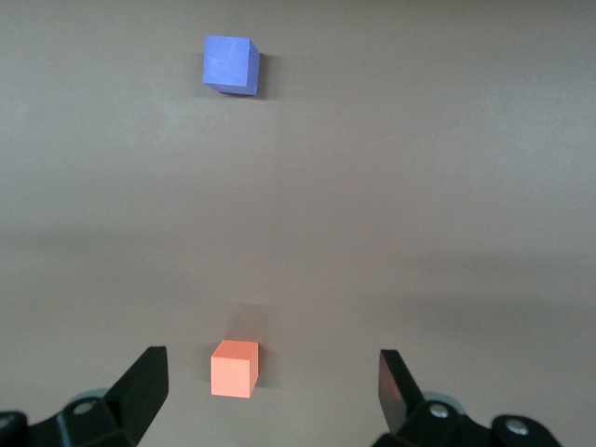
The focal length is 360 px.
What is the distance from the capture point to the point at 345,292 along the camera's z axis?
56.4 cm

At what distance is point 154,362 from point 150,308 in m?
0.511

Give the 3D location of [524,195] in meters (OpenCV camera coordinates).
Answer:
(0.323, -0.043, 0.515)

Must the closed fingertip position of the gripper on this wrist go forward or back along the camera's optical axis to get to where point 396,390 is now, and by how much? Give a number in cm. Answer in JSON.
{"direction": "back", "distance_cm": 4.4}

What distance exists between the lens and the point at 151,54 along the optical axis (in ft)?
1.748

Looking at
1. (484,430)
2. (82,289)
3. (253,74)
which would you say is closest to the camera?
(484,430)

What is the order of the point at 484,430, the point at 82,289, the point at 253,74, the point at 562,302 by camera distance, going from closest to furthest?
1. the point at 484,430
2. the point at 253,74
3. the point at 562,302
4. the point at 82,289

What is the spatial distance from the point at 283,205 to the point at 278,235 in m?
0.047

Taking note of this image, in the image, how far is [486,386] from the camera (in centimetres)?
56.5

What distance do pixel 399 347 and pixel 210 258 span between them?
332 millimetres

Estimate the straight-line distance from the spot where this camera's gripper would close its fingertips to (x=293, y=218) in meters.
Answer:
0.395

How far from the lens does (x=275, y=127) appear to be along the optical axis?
0.533m

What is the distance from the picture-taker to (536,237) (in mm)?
523

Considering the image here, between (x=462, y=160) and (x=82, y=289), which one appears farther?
(x=82, y=289)

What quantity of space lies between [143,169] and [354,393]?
0.494 metres

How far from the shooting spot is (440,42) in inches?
19.43

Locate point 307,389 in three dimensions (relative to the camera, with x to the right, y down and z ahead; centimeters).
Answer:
(1.2, 27.4, 59.7)

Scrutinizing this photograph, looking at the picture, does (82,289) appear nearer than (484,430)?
No

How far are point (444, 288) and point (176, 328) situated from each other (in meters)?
0.437

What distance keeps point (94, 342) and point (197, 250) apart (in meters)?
0.258

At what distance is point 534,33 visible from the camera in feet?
1.577

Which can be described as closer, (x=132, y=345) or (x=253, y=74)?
(x=253, y=74)

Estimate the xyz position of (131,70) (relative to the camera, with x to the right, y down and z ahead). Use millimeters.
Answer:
(-254, -233, 539)

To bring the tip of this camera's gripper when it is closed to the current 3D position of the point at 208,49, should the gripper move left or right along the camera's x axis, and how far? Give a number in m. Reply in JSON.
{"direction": "left", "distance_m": 0.109}

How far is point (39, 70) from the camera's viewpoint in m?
0.552

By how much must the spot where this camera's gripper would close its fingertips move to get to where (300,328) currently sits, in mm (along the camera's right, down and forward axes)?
(11, 107, 417)

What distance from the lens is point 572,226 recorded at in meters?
0.515
